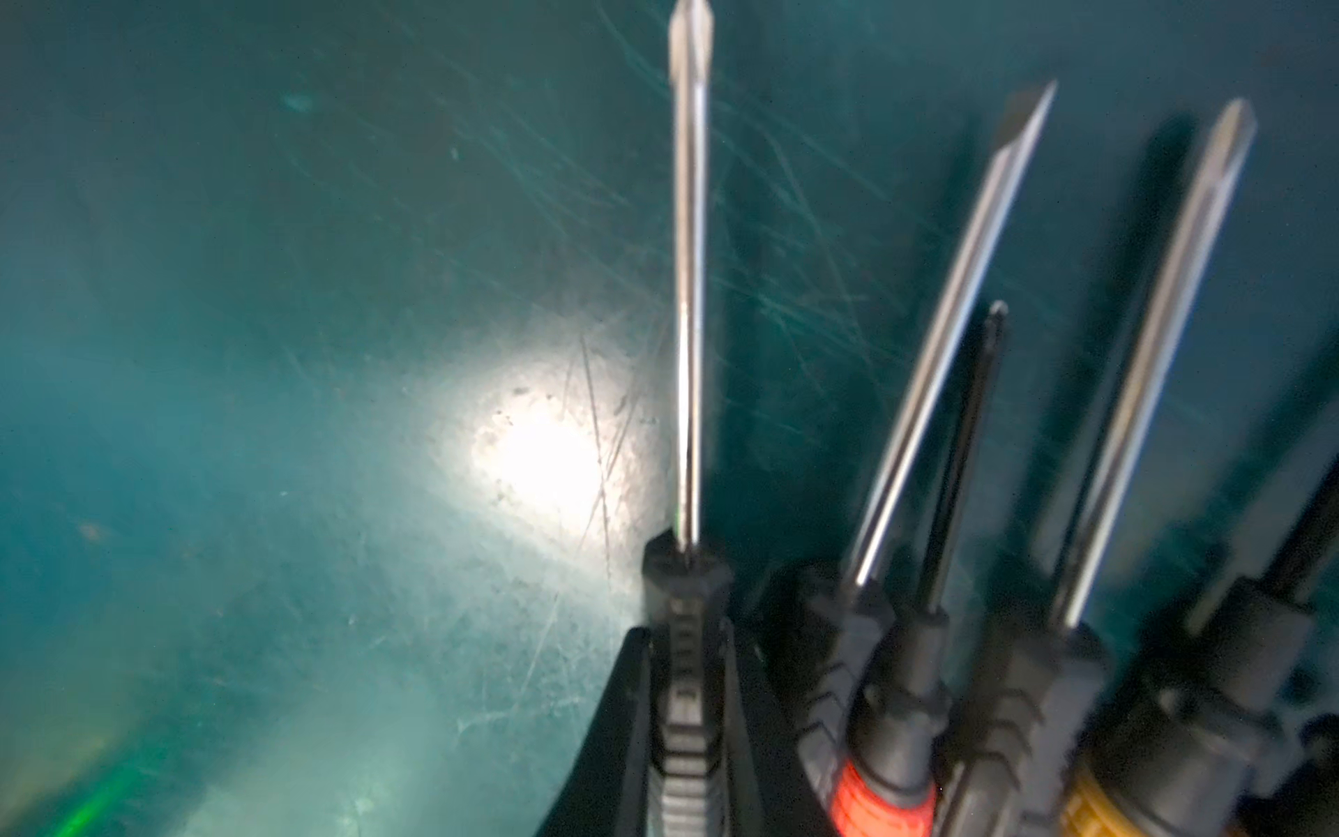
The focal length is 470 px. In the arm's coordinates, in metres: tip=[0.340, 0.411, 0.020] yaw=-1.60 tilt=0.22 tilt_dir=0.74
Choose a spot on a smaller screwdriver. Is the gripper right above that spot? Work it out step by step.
Smaller screwdriver: at (899, 716)
Going straight down, the gripper lands at: (694, 652)
Error right in the image ~ 0.037 m
Error up in the image ~ 0.007 m (as if seen from straight overhead; perspective puts the point's pixel below the landing spot)
Image right, in the arm's axes = (cos(yaw), sin(yaw)) = (cos(-1.60), sin(-1.60)) = (-0.029, -1.000)
Image up, in the arm's axes = (-sin(yaw), cos(yaw)) = (1.000, -0.029)
Move = error right * image right + error up * image up = 0.037 * (-0.029, -1.000) + 0.007 * (1.000, -0.029) = (0.006, -0.037) m
Goal = tip + move = (0.340, 0.411) + (0.006, -0.037) = (0.346, 0.374) m
Distance to move = sqrt(0.006**2 + (-0.037)**2) = 0.037 m
Lined up (within 0.02 m)? 0.037 >= 0.02, so no
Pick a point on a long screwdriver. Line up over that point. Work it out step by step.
Long screwdriver: at (1043, 669)
Going straight down, the gripper lands at: (694, 652)
Error right in the image ~ 0.058 m
Error up in the image ~ 0.017 m (as if seen from straight overhead; perspective puts the point's pixel below the landing spot)
Image right, in the arm's axes = (cos(yaw), sin(yaw)) = (cos(-1.60), sin(-1.60)) = (-0.029, -1.000)
Image up, in the arm's axes = (-sin(yaw), cos(yaw)) = (1.000, -0.029)
Move = error right * image right + error up * image up = 0.058 * (-0.029, -1.000) + 0.017 * (1.000, -0.029) = (0.015, -0.058) m
Goal = tip + move = (0.340, 0.411) + (0.015, -0.058) = (0.355, 0.353) m
Distance to move = sqrt(0.015**2 + (-0.058)**2) = 0.060 m
Lined up before the move (within 0.02 m)? 0.060 >= 0.02, so no
